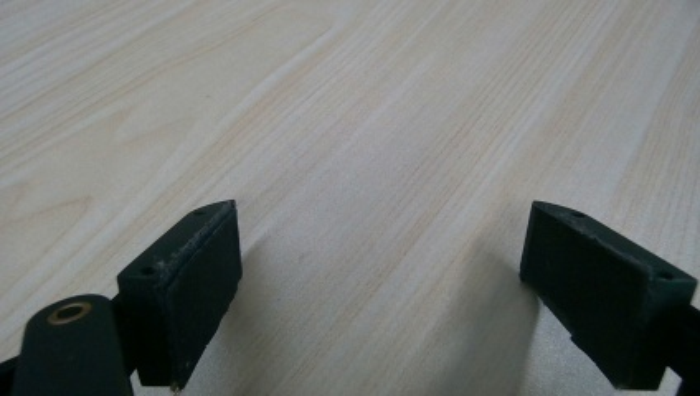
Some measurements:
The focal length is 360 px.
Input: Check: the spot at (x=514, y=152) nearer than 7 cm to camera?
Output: no
